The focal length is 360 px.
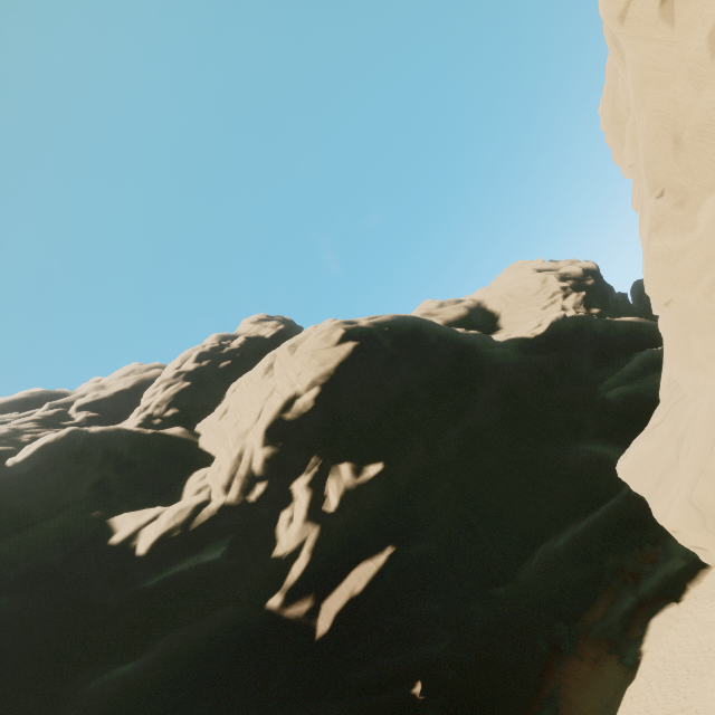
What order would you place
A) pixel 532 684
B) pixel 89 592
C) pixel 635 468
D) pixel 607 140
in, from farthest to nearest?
1. pixel 89 592
2. pixel 532 684
3. pixel 607 140
4. pixel 635 468

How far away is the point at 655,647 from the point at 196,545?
31.6 m

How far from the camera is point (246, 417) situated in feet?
122

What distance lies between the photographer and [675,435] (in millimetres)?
12781

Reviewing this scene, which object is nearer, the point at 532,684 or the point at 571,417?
the point at 532,684

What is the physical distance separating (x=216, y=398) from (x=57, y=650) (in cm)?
3276

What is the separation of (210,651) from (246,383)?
1104 inches

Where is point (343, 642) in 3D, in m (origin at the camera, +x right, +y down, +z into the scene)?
(-0.89, 18.23, 22.83)

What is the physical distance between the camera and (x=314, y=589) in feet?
83.2

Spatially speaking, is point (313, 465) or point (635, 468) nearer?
point (635, 468)

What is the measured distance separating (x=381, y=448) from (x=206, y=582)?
1767 cm

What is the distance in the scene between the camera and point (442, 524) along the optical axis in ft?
96.1

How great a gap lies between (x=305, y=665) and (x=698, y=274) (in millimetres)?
26753

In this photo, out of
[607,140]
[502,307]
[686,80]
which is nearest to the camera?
[686,80]

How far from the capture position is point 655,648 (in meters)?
20.6

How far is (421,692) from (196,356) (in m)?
52.2

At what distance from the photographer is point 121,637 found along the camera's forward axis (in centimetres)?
2511

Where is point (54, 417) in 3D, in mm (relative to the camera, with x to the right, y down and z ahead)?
(-51993, 10245, 61281)

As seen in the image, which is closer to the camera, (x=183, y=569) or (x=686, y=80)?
(x=686, y=80)

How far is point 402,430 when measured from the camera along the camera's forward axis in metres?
33.5

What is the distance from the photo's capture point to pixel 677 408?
42.1ft

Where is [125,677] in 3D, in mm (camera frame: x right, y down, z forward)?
(-13263, 18312, 20453)

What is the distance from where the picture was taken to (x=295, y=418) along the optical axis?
1294 inches
